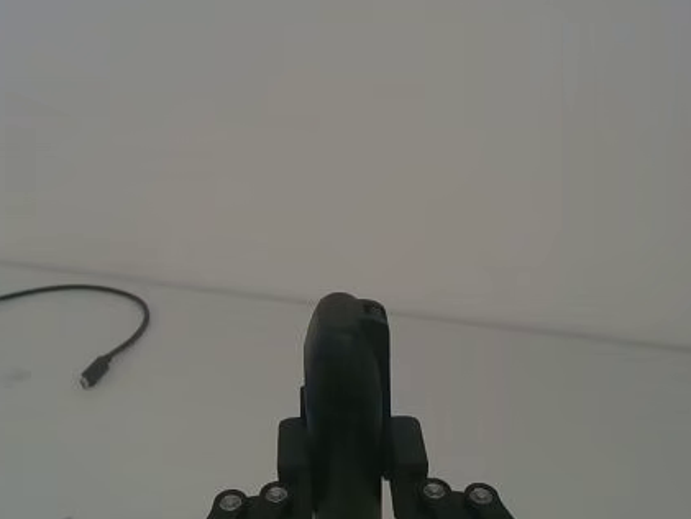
Q: From the camera, how far is the point at 535,337?
1: 59.9cm
2: 41.7cm
A: 1: 59.9cm
Q: Which is further off, the point at 588,140 or the point at 260,194?
1: the point at 588,140
2: the point at 260,194
A: 2: the point at 260,194
Q: What is the distance between the camera and the point at 466,201?
1: 137.4cm
2: 59.2cm
3: 38.9cm
4: 90.2cm
A: 2: 59.2cm
Q: Camera distance of the point at 66,76?
1: 104.8cm
2: 65.1cm
A: 2: 65.1cm
Q: Depth estimate for the point at 89,334, please.
1: 33.6cm
2: 98.2cm
3: 19.7cm
4: 57.4cm
A: 4: 57.4cm
Q: Please verify whether the lens is less than 100cm from the point at 260,337.
1: No
2: Yes
A: 2: Yes
